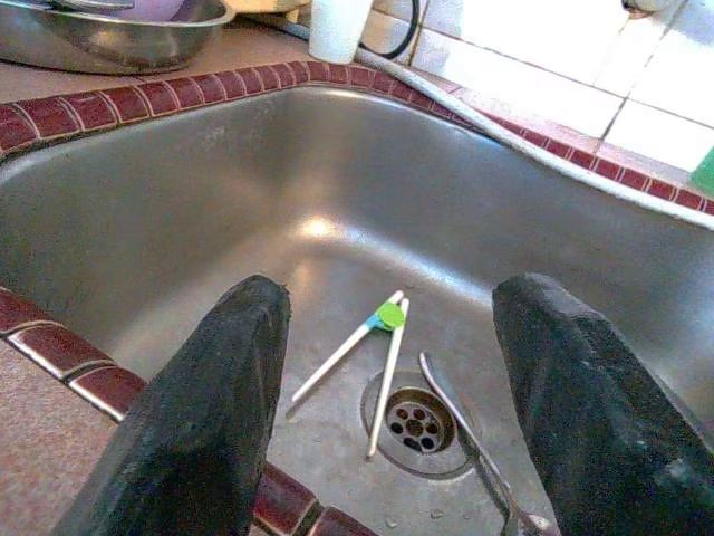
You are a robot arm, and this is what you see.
**Question:** Which is farther away in this picture, pixel <378, 221> or the drain at <416, 420>?
**Answer:** pixel <378, 221>

**Question:** what is distance of pixel <144, 436> to the camera
No need to be exact. Spell it out.
**Answer:** fifty-seven millimetres

**Question:** Tell me the distance from the viewpoint to pixel <542, 155>. No need to be exact. Spell it out.
**Answer:** three hundred thirty-six millimetres

**Question:** What distance is there between the drain at <416, 420> and pixel <144, 436>? No need to be exact. Spell it out.
**Answer:** two hundred ninety millimetres

**Question:** Pixel <378, 221> from pixel <621, 426>, distance? No need to be exact. Spell it out.
**Answer:** three hundred sixty-seven millimetres

